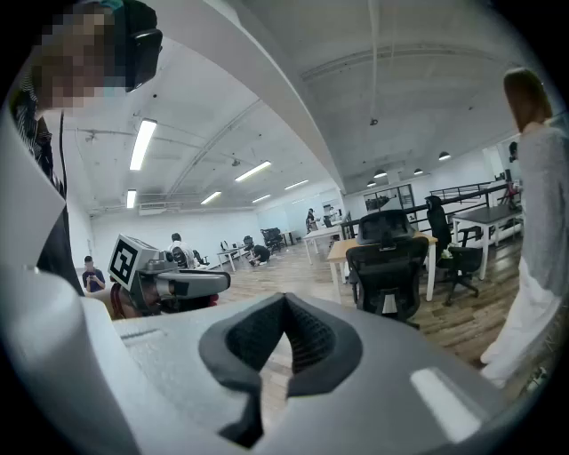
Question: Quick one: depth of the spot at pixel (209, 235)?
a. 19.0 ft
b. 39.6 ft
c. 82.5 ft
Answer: a

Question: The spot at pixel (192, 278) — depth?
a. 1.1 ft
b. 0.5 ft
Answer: b

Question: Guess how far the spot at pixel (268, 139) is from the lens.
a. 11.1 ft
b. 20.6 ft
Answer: a

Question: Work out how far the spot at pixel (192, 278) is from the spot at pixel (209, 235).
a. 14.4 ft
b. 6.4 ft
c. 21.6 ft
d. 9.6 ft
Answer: c

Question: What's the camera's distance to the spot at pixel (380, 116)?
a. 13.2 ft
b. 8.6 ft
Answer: b

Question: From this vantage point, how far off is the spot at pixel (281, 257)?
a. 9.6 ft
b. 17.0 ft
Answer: b

